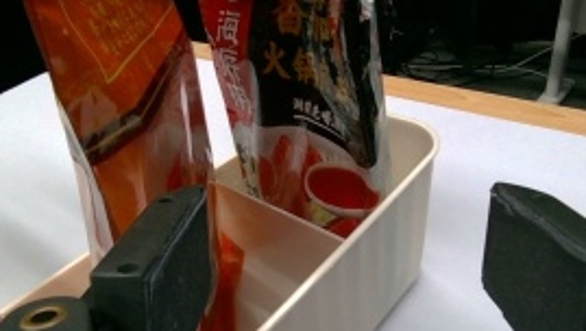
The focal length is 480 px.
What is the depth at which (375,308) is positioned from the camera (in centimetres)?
22.9

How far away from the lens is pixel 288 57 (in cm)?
22.8

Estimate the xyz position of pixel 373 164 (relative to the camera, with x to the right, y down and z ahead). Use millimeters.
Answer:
(33, 0, 192)

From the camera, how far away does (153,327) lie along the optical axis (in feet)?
0.222

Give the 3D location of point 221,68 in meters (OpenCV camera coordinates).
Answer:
(-0.041, -0.055, 0.273)

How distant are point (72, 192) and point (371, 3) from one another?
33.5 cm

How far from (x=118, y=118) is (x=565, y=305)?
10.0 cm

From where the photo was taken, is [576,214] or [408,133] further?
[408,133]

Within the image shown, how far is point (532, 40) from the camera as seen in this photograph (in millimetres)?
1929

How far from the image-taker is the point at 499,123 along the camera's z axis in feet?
1.302

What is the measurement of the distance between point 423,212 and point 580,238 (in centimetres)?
16.5

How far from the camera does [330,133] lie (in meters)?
0.218

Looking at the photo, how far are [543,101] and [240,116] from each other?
64.49 inches

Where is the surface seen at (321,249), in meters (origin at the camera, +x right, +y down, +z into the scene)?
(0.015, 0.043, 0.240)

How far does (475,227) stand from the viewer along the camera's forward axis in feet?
0.989

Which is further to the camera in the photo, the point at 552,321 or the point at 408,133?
the point at 408,133

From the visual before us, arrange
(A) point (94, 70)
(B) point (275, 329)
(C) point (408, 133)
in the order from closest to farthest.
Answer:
(A) point (94, 70) → (B) point (275, 329) → (C) point (408, 133)

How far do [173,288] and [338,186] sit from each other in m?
0.150

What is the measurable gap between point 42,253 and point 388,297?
0.842 ft

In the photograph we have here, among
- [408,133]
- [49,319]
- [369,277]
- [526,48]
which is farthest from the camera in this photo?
[526,48]

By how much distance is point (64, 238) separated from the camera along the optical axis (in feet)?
1.183

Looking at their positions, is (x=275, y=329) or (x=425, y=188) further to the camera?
(x=425, y=188)

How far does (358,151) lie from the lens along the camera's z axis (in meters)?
0.197
